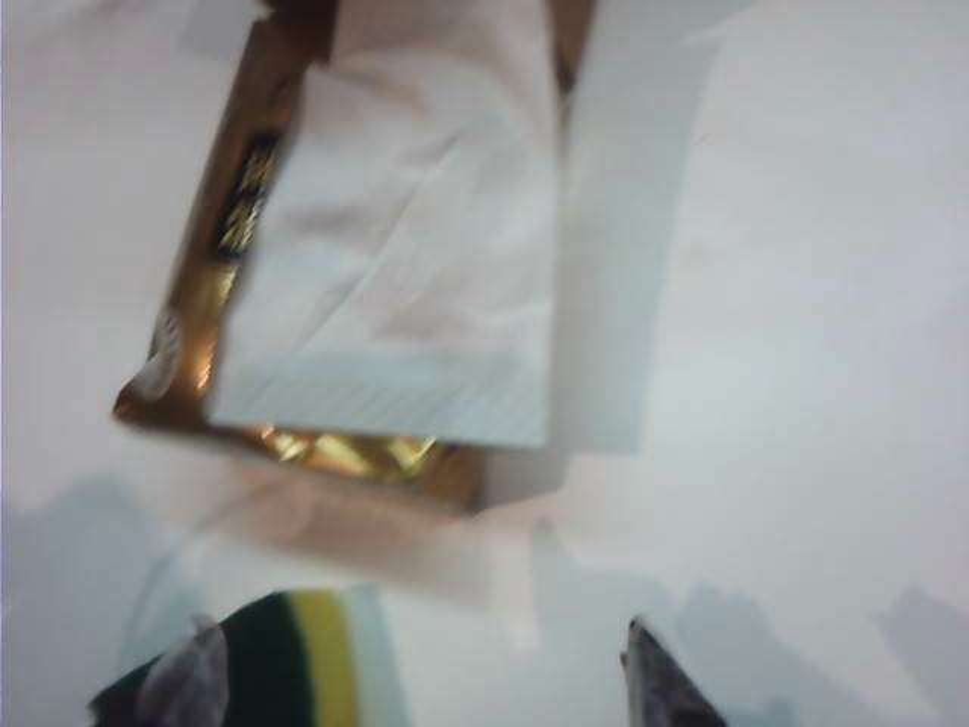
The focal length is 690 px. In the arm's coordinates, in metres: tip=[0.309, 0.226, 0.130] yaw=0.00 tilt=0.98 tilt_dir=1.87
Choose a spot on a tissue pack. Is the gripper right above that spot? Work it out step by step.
Tissue pack: at (395, 241)
Going straight down, the gripper lands at: (614, 630)
Gap right in the picture ~ -0.035 m
Gap up in the picture ~ 0.090 m
Picture right, in the arm's axes = (cos(yaw), sin(yaw)) = (cos(0.00), sin(0.00)) = (1.000, 0.000)
Picture up, in the arm's axes = (-sin(yaw), cos(yaw)) = (0.000, 1.000)
Move = gap right * picture right + gap up * picture up = -0.035 * (1.000, 0.000) + 0.090 * (0.000, 1.000) = (-0.035, 0.090) m
New position = tip + move = (0.309, 0.226) + (-0.035, 0.090) = (0.274, 0.316) m
Distance to move = sqrt((-0.035)**2 + 0.090**2) = 0.097 m
Lined up (within 0.02 m)? 0.097 >= 0.02, so no
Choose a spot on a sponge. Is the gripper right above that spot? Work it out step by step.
Sponge: at (286, 667)
Going straight down, the gripper lands at: (614, 630)
Gap right in the picture ~ -0.081 m
Gap up in the picture ~ -0.011 m
Picture right, in the arm's axes = (cos(yaw), sin(yaw)) = (cos(0.00), sin(0.00)) = (1.000, 0.000)
Picture up, in the arm's axes = (-sin(yaw), cos(yaw)) = (0.000, 1.000)
Move = gap right * picture right + gap up * picture up = -0.081 * (1.000, 0.000) + (-0.011) * (0.000, 1.000) = (-0.081, -0.011) m
New position = tip + move = (0.309, 0.226) + (-0.081, -0.011) = (0.228, 0.215) m
Distance to move = sqrt((-0.081)**2 + (-0.011)**2) = 0.082 m
Lined up (within 0.02 m)? 0.082 >= 0.02, so no
